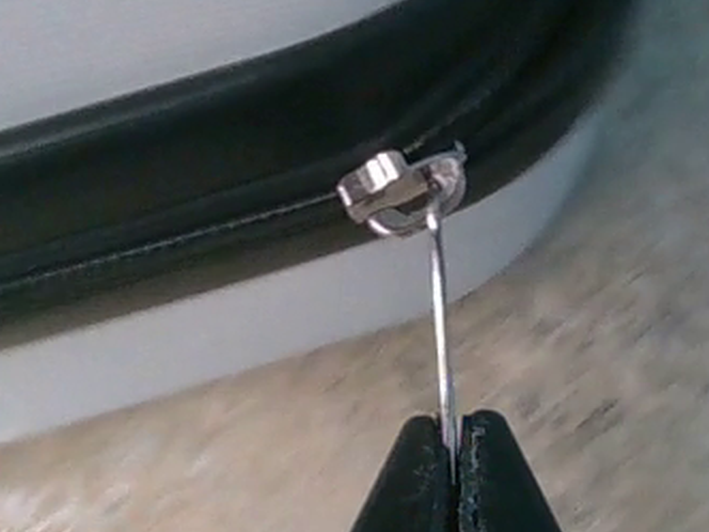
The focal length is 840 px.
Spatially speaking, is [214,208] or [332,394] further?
[332,394]

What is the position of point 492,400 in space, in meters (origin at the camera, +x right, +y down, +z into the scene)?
(0.031, 0.030, 0.188)

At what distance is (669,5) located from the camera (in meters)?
0.21

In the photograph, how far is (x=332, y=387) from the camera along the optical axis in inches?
7.70

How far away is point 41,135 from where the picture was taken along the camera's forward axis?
99 mm

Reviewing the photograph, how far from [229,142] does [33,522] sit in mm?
132

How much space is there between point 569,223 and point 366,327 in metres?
0.06

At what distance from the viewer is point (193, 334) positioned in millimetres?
159

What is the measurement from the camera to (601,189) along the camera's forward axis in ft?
0.65

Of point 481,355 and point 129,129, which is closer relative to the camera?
point 129,129

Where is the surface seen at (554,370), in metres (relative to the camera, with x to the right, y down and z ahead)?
(0.045, 0.023, 0.187)

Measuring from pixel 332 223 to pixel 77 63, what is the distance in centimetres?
3.8

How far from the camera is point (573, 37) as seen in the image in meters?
0.11

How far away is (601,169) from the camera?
0.653 ft

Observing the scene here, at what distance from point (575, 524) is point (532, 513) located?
115 mm

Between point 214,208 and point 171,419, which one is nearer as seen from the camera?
point 214,208

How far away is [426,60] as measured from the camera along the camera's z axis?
0.10 meters
